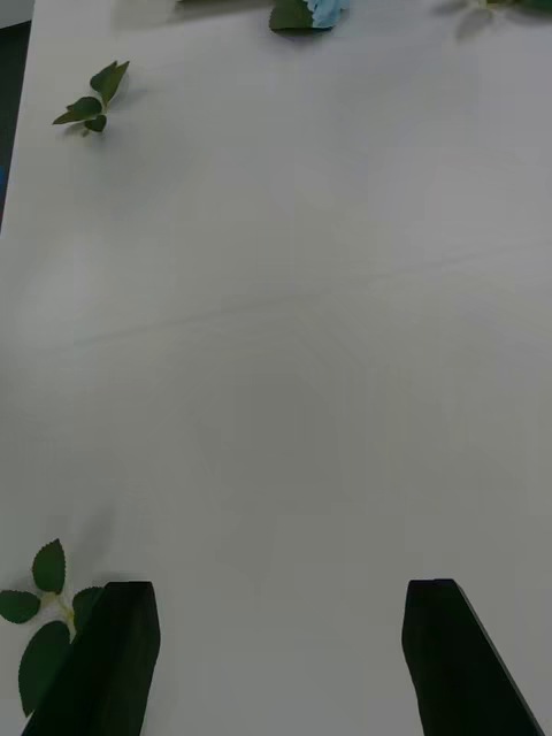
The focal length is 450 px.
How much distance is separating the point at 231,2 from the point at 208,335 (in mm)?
522

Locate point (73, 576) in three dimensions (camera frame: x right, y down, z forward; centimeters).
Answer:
(-15.3, 16.1, 34.9)

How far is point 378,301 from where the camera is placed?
394 millimetres

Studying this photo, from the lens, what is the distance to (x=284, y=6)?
1.937 feet

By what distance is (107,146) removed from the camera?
544mm

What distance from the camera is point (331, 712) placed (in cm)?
28.5

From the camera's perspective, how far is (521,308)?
36.9 centimetres

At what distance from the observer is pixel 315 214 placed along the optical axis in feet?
1.459

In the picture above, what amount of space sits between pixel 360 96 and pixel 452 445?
0.400 m

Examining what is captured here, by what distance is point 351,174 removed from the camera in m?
0.458

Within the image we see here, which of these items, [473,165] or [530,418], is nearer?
[530,418]

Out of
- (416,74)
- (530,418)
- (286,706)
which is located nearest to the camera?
(286,706)

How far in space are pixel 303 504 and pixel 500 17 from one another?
22.98 inches

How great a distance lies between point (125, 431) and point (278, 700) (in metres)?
0.230

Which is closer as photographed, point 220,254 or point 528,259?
point 528,259

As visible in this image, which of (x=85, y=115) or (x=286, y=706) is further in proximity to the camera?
(x=85, y=115)

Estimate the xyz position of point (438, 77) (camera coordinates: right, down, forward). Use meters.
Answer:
(0.185, -0.321, 0.491)

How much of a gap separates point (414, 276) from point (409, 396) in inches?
4.41

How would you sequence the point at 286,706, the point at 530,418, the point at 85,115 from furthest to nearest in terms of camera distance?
the point at 85,115
the point at 530,418
the point at 286,706

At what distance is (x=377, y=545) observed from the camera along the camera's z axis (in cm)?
31.9

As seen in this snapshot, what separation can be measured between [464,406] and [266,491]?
166 millimetres

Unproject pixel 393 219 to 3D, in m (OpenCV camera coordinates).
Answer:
(0.117, -0.143, 0.427)

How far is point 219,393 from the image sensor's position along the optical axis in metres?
0.387
